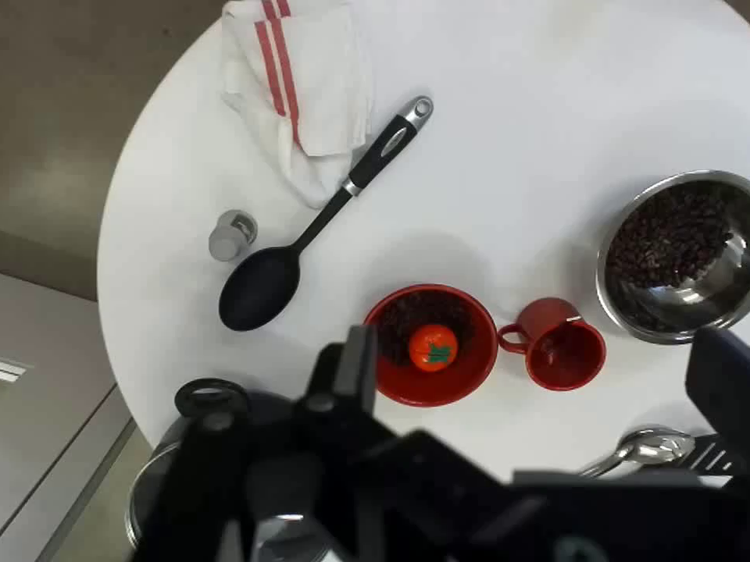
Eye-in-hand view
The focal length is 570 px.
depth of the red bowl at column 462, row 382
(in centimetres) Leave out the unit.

70.2

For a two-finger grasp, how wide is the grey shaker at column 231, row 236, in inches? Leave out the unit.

1.7

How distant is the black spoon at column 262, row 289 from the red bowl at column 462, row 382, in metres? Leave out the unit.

0.263

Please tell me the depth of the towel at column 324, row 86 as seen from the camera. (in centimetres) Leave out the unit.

59.3

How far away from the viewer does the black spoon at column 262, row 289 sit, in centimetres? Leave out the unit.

65.9

